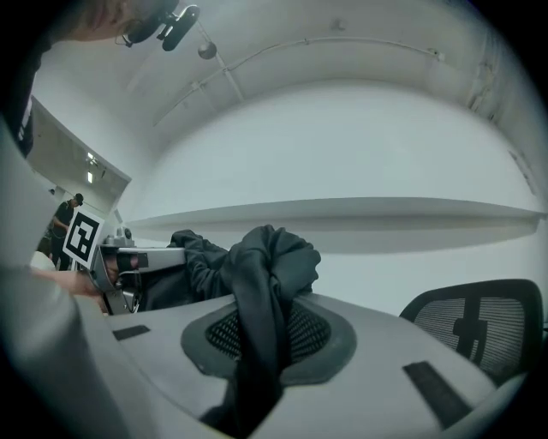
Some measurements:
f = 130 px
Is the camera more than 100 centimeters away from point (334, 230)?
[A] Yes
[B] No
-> B
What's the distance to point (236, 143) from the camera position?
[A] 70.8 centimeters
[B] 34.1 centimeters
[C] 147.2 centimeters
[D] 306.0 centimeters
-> A
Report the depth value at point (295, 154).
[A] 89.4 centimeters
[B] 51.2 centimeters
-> B
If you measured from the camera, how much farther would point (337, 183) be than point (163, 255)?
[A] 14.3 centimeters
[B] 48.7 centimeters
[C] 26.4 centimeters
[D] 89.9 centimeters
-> C
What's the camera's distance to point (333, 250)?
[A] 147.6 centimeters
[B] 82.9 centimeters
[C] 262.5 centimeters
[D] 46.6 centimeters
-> D
